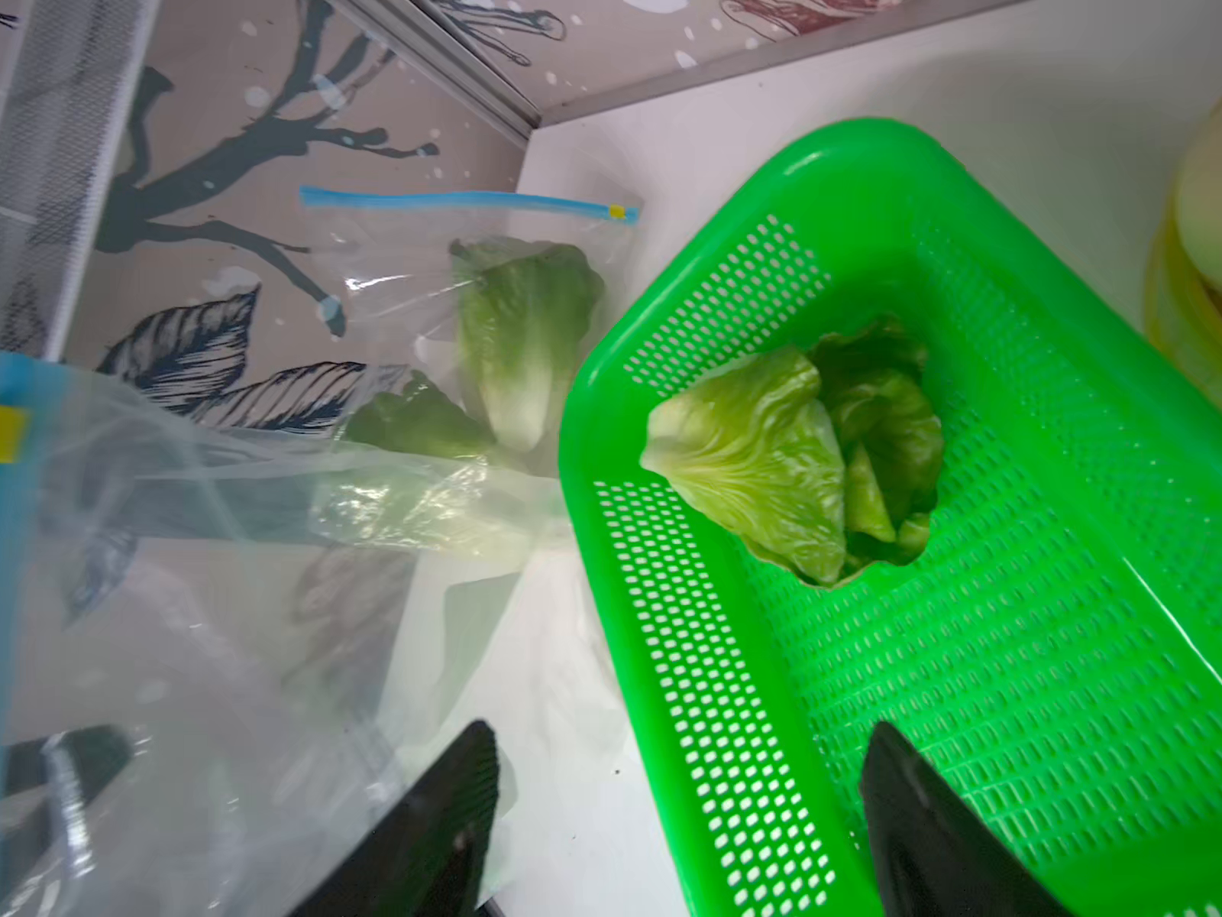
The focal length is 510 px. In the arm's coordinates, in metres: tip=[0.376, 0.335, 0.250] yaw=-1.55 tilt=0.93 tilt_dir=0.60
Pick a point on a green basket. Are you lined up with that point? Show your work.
Green basket: pixel (1133, 657)
Spot straight below the gripper: (937, 655)
Offset right in the image ≈ 0.081 m
Offset up in the image ≈ 0.003 m
Image right, in the arm's axes = (cos(yaw), sin(yaw)) = (cos(-1.55), sin(-1.55)) = (0.021, -1.000)
Image up, in the arm's axes = (-sin(yaw), cos(yaw)) = (1.000, 0.021)
Move = offset right · image right + offset up · image up = 0.081 · (0.021, -1.000) + 0.003 · (1.000, 0.021) = (0.005, -0.081) m
New position = tip + move = (0.376, 0.335) + (0.005, -0.081) = (0.381, 0.254) m
Distance to move = √(0.005² + (-0.081)²) = 0.081 m
Lined up (within 0.02 m)? 0.081 ≥ 0.02, so no
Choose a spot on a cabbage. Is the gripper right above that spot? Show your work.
Cabbage: pixel (741, 441)
Spot straight below the gripper: (937, 655)
Offset right in the image ≈ -0.055 m
Offset up in the image ≈ 0.095 m
Image right, in the arm's axes = (cos(yaw), sin(yaw)) = (cos(-1.55), sin(-1.55)) = (0.021, -1.000)
Image up, in the arm's axes = (-sin(yaw), cos(yaw)) = (1.000, 0.021)
Move = offset right · image right + offset up · image up = -0.055 · (0.021, -1.000) + 0.095 · (1.000, 0.021) = (0.094, 0.057) m
New position = tip + move = (0.376, 0.335) + (0.094, 0.057) = (0.470, 0.392) m
Distance to move = √(0.094² + 0.057²) = 0.110 m
Lined up (within 0.02 m)? 0.110 ≥ 0.02, so no
